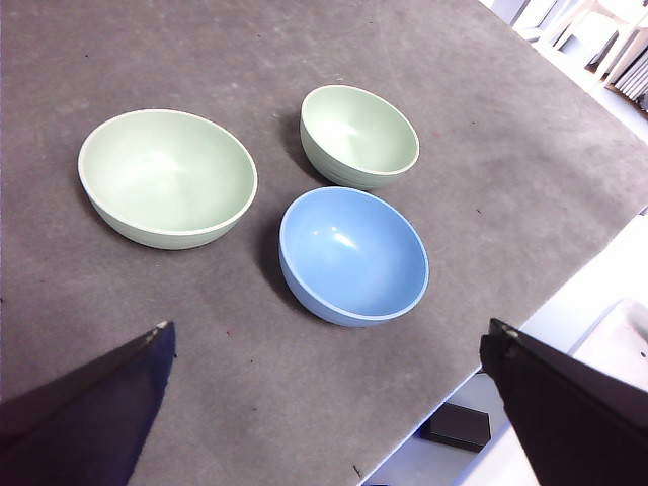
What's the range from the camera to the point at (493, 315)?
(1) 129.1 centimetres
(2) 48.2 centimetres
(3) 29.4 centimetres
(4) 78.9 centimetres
(2) 48.2 centimetres
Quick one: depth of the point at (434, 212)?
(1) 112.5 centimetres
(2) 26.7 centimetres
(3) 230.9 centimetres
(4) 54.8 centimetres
(4) 54.8 centimetres
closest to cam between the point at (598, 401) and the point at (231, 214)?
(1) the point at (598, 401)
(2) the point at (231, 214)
(1) the point at (598, 401)
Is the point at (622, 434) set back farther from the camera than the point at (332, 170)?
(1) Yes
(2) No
(2) No
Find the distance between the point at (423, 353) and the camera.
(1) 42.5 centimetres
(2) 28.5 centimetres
(1) 42.5 centimetres
